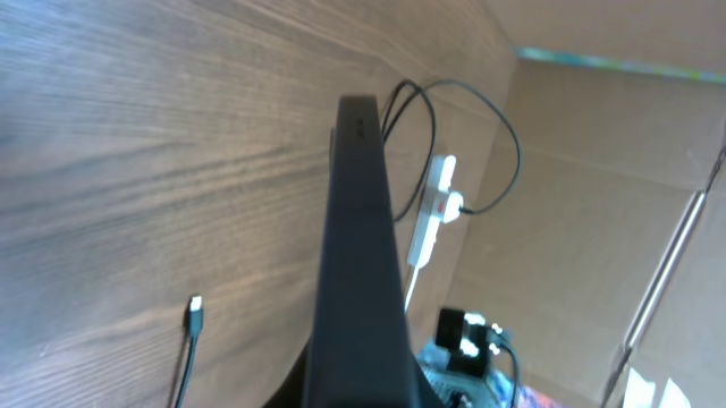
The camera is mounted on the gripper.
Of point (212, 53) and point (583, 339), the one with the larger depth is point (583, 339).
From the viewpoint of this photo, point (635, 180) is 82.0 cm away.
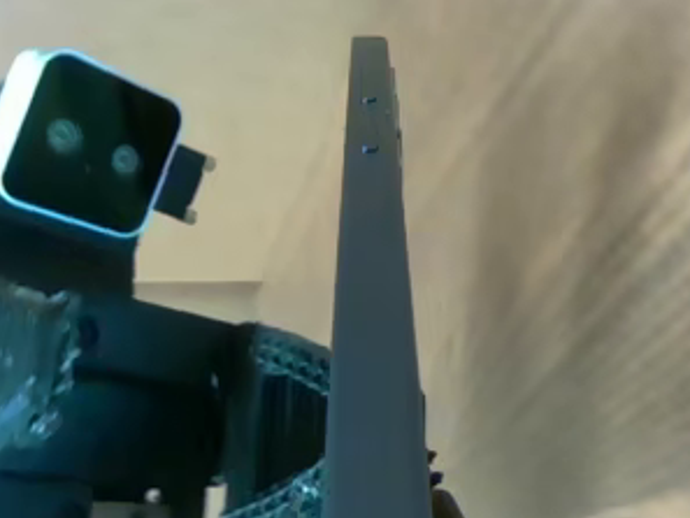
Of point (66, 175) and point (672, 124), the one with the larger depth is point (672, 124).
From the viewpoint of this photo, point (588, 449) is 32.5 cm away.
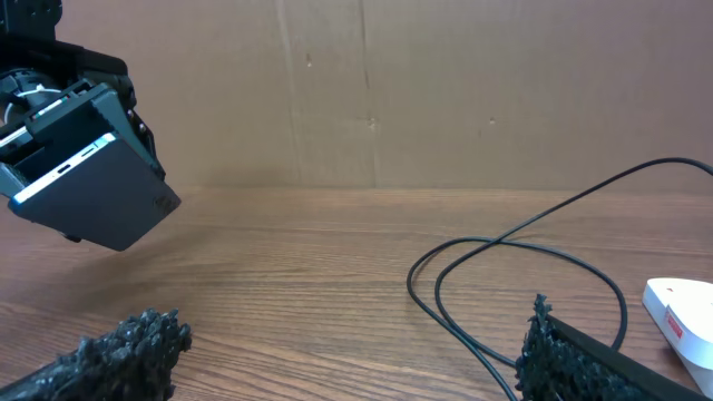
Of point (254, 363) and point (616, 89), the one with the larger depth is point (616, 89).
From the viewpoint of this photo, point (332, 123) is 64.2 cm away.
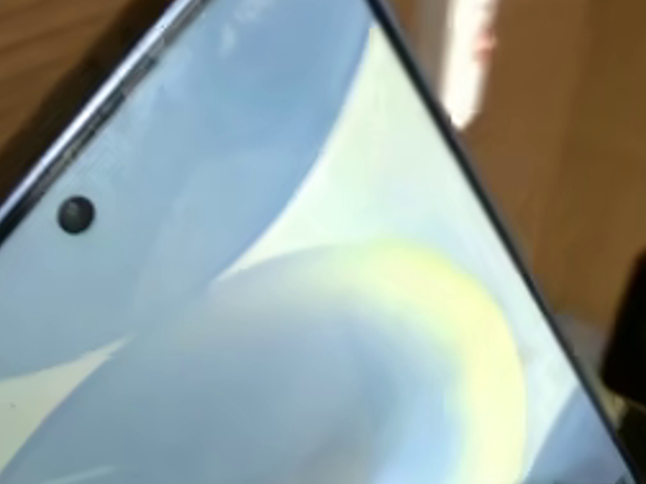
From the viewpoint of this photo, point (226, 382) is 9.3 cm away.
